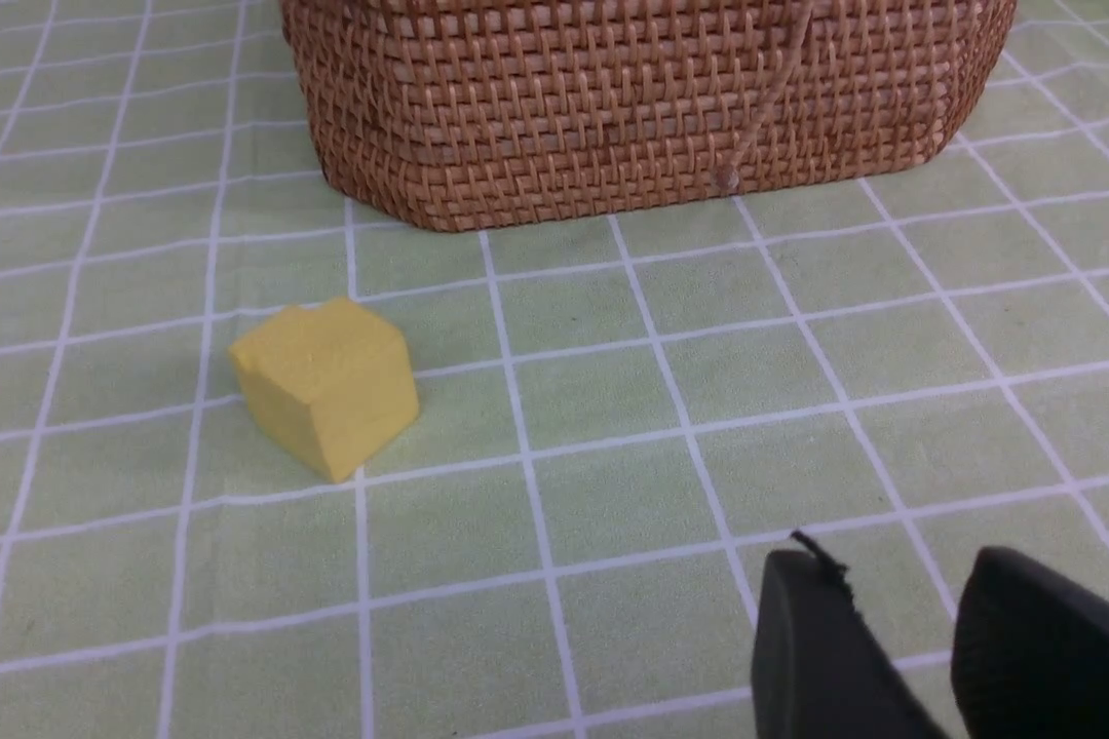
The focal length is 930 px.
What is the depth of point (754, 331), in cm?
29.7
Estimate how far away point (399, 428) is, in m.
0.272
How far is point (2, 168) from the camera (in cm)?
38.1
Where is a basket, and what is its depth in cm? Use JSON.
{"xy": [641, 103], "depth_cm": 31.1}
